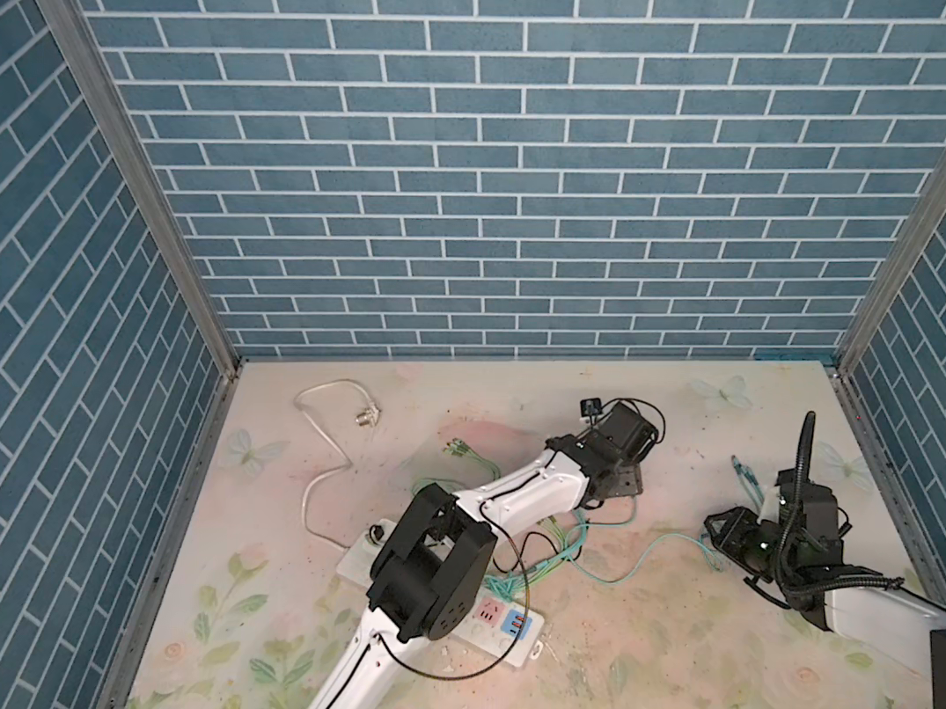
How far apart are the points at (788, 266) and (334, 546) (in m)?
0.882
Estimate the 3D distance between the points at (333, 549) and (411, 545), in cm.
38.9
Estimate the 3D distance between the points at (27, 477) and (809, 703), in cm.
100.9
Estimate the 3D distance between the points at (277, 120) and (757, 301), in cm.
84.6
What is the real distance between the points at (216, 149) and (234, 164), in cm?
3.2
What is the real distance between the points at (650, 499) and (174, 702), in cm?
73.1
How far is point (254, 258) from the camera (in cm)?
109.9
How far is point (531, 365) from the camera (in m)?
1.245
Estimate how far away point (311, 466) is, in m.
1.086
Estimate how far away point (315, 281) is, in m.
1.140
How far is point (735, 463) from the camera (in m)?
1.090
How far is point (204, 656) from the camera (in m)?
0.885
